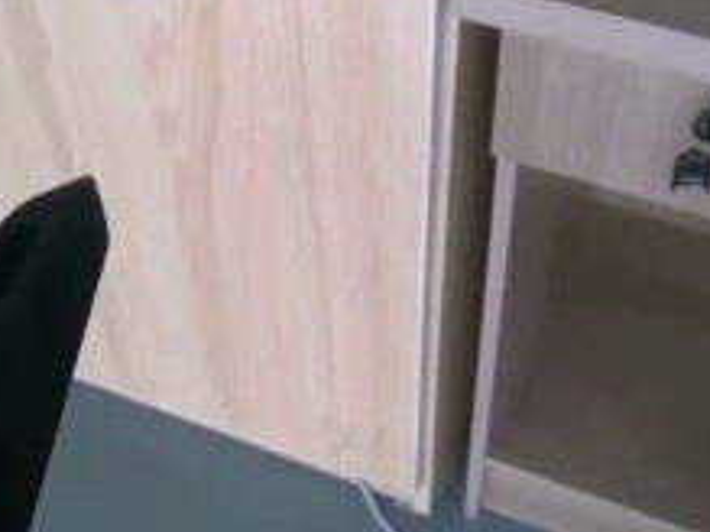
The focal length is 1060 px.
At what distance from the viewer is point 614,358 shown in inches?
39.74

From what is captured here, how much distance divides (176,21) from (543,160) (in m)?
0.24

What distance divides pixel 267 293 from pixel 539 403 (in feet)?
0.99

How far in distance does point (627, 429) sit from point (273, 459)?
0.35 meters

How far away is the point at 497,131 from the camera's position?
0.65 meters

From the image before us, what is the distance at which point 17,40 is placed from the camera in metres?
0.73

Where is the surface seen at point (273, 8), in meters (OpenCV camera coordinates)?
(-0.047, -0.151, 0.626)

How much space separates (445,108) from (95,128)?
27.0cm

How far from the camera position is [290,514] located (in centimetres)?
102.9

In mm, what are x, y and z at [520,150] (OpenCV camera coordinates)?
(102, -70, 649)

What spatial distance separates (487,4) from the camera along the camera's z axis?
0.57 metres

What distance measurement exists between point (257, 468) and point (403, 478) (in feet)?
0.57

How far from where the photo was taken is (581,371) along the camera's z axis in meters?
1.00

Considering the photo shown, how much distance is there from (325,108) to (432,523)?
0.50 metres

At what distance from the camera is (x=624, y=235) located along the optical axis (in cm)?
108.7

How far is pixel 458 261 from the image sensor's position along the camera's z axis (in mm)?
765

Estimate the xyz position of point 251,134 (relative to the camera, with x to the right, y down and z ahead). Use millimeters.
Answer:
(-68, -86, 709)

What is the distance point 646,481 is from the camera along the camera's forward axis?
937 mm
